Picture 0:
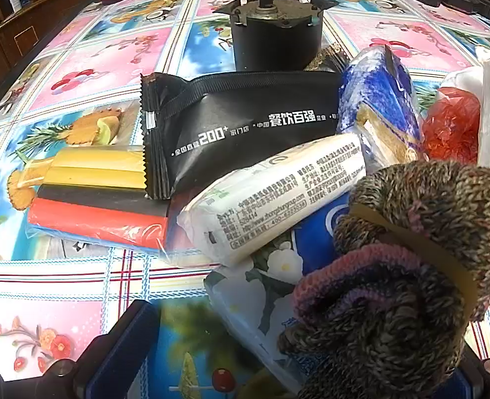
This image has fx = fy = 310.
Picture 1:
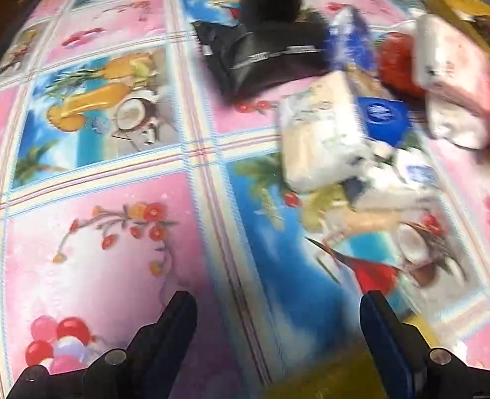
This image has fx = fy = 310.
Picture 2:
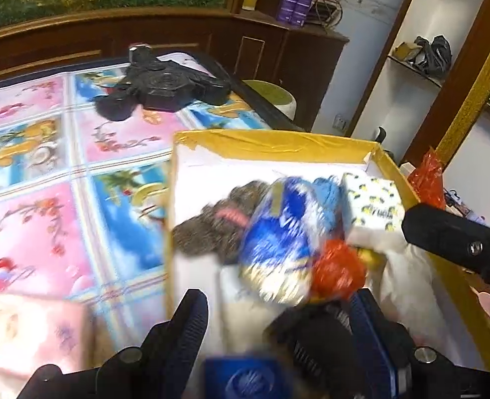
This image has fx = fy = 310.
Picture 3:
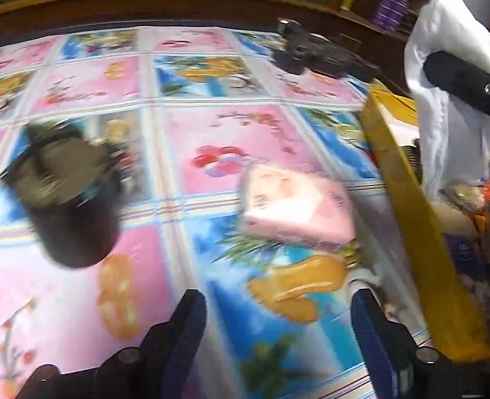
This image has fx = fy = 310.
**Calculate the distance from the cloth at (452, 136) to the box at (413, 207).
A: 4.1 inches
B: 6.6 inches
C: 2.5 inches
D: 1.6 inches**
A: 4.1 inches

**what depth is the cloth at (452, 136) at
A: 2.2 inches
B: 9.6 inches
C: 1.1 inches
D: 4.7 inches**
D: 4.7 inches

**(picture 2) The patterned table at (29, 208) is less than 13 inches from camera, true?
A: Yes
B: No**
A: Yes

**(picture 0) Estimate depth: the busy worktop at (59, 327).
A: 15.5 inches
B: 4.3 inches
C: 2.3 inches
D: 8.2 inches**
B: 4.3 inches

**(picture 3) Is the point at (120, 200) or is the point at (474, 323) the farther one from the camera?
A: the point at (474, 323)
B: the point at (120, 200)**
B: the point at (120, 200)

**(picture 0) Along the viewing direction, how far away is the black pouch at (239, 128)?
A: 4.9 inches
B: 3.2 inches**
A: 4.9 inches

